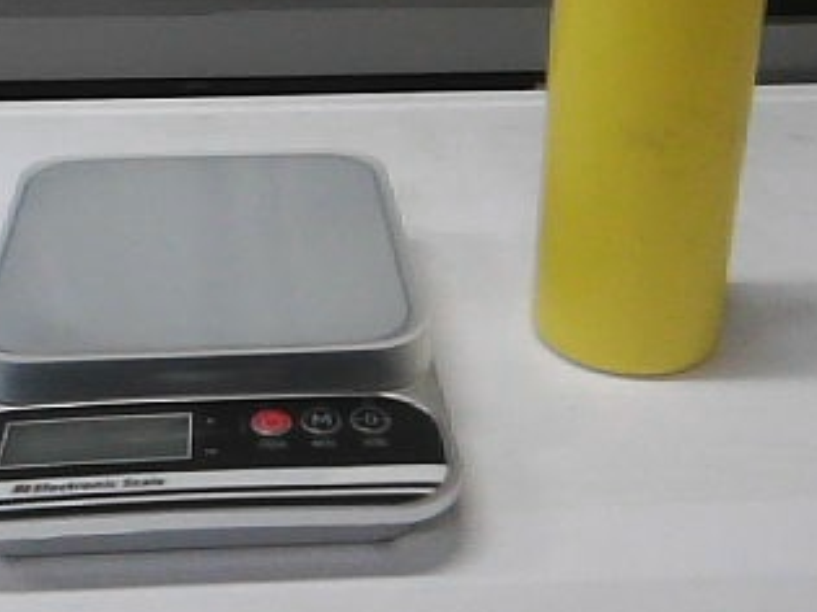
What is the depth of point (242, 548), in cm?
34.9
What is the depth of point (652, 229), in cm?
40.2
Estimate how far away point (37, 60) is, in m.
0.670
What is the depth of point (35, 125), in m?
0.627
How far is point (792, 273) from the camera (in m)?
0.483
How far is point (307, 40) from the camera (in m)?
0.673
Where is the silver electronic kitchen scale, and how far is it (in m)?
(195, 390), 0.378 m
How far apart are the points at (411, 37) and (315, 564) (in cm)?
38.0
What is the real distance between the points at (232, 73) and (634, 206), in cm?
32.0
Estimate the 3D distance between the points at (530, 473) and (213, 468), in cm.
9.7
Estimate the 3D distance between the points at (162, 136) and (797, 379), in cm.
31.5
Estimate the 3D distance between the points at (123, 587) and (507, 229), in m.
0.241
